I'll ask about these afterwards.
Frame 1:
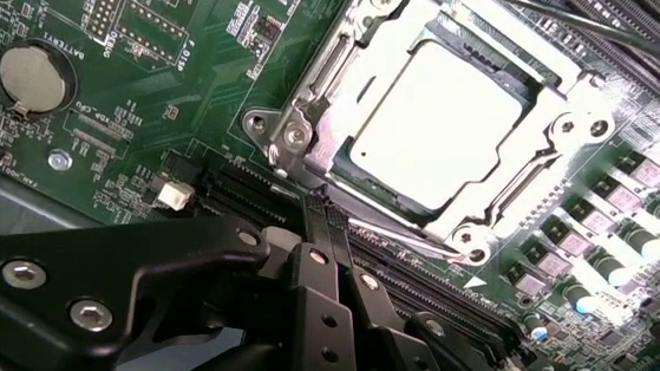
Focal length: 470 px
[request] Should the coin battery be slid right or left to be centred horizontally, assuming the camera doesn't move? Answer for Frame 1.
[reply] right
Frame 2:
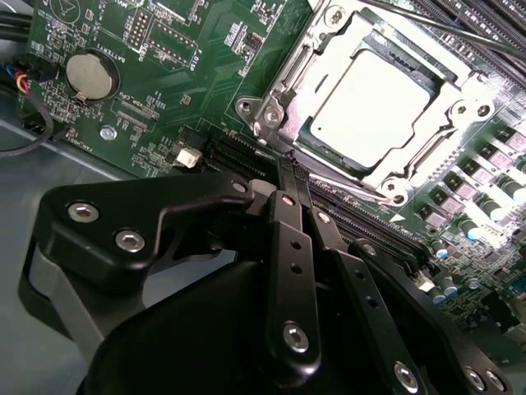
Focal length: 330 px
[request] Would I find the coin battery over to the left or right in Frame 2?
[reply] left
